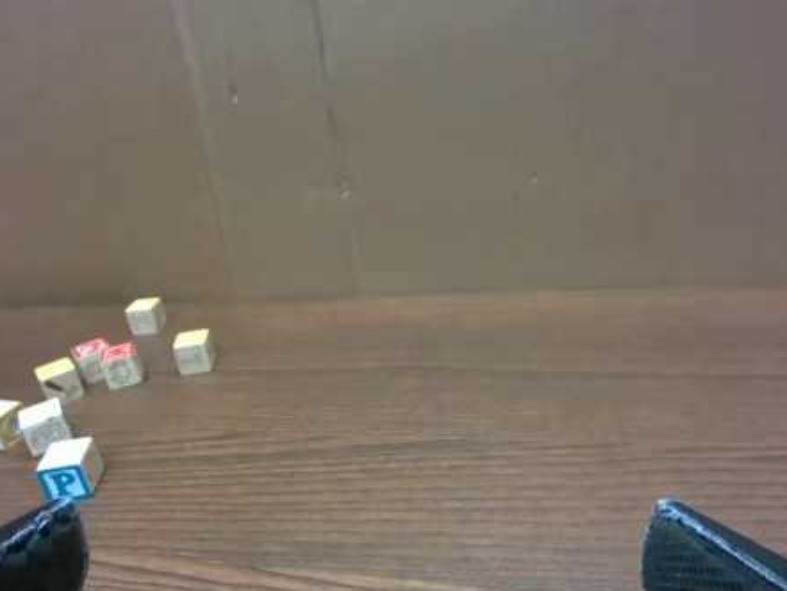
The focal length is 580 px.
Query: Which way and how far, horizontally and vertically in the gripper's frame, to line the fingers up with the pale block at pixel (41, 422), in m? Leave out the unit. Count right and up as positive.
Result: -0.246, -0.183
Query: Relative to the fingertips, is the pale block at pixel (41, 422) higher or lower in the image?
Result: higher
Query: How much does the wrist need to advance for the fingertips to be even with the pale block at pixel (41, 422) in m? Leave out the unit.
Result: 0.294
